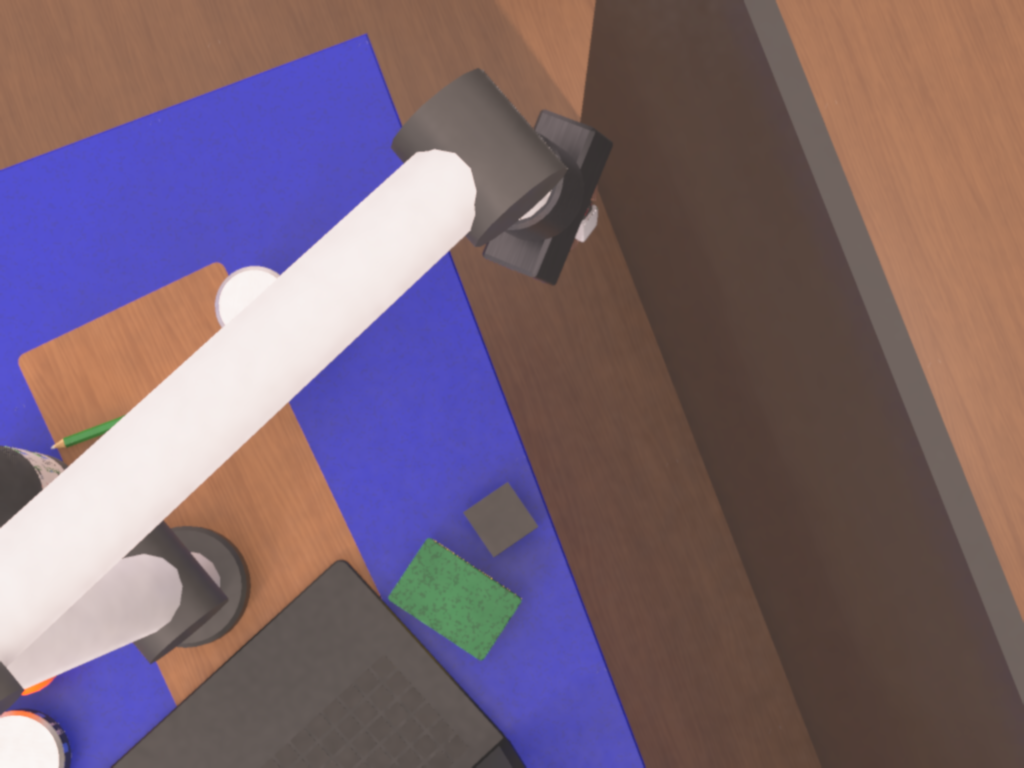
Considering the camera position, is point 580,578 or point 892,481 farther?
point 580,578

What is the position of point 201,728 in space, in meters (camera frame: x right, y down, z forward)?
(-0.272, 0.302, 1.765)

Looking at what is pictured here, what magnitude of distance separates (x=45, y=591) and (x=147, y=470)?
0.092m

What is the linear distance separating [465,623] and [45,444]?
0.411m

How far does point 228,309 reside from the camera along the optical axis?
1.685m

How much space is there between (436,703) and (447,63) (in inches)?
48.16

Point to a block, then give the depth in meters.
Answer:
(500,519), 1.745 meters

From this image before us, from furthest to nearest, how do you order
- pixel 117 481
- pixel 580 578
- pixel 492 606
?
pixel 580 578
pixel 492 606
pixel 117 481

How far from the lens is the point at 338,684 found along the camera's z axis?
1767mm

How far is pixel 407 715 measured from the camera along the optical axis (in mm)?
1764

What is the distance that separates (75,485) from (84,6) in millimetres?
1726

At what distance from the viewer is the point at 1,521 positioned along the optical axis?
1551 millimetres

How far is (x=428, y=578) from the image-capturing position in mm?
1750

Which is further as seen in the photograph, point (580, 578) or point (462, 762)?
point (580, 578)

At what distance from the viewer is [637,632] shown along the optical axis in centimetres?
268.7

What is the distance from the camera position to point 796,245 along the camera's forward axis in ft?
4.879

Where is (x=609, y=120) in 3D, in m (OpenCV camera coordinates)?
(0.112, -0.304, 2.321)

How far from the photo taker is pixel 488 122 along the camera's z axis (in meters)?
1.305
